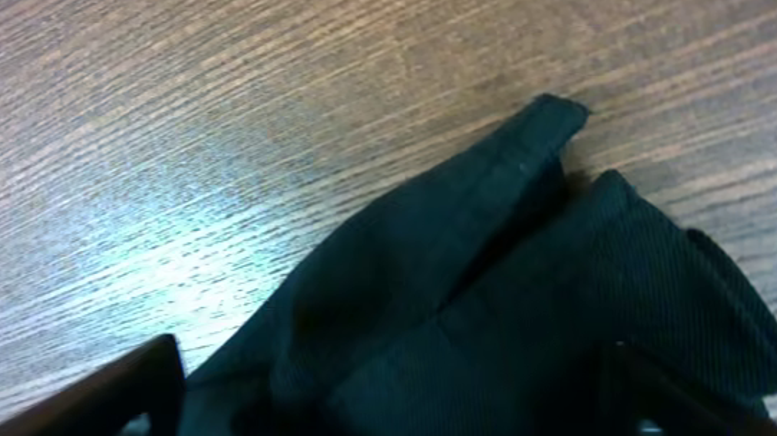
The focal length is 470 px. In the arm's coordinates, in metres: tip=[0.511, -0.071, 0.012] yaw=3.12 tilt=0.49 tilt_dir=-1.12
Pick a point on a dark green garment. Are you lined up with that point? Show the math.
Dark green garment: at (420, 343)
Spot straight below the gripper: (413, 340)
Error right in the picture ~ 0.002 m
Error up in the picture ~ -0.001 m
Picture right, in the arm's axes = (cos(yaw), sin(yaw)) = (cos(3.12), sin(3.12)) = (-1.000, 0.022)
Picture up, in the arm's axes = (-sin(yaw), cos(yaw)) = (-0.022, -1.000)
Move = error right * picture right + error up * picture up = 0.002 * (-1.000, 0.022) + (-0.001) * (-0.022, -1.000) = (-0.002, 0.001) m
Target = tip + move = (0.511, -0.071) + (-0.002, 0.001) = (0.509, -0.070) m
Distance to move = sqrt((-0.002)**2 + 0.001**2) = 0.002 m
Lined up (within 0.02 m)? 0.002 < 0.02, so yes
